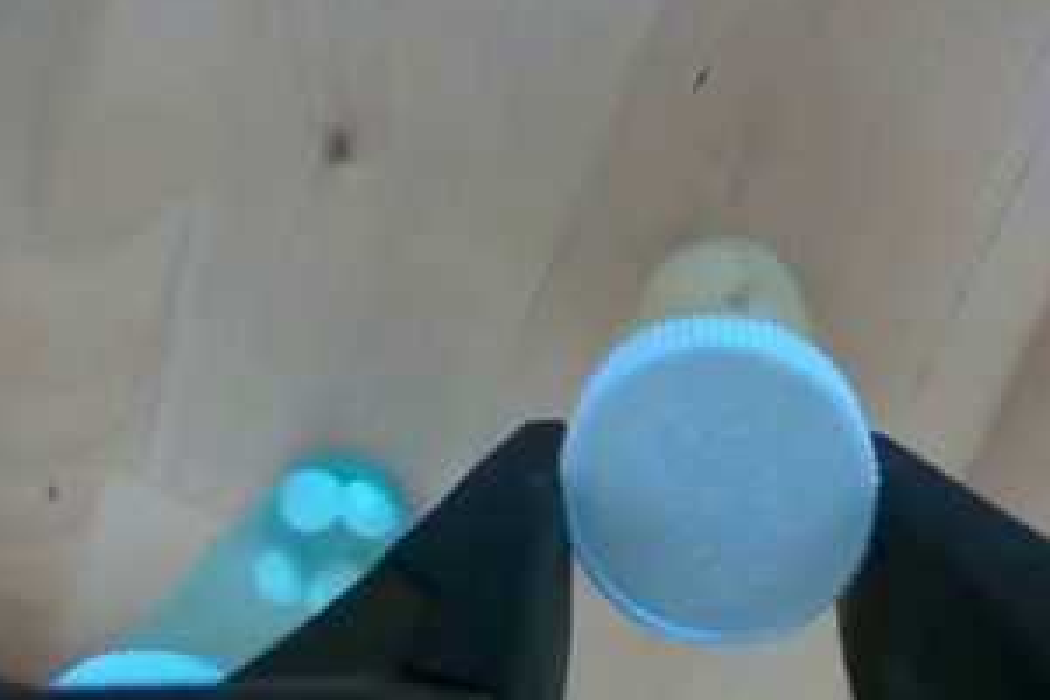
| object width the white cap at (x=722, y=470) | 24 millimeters. |
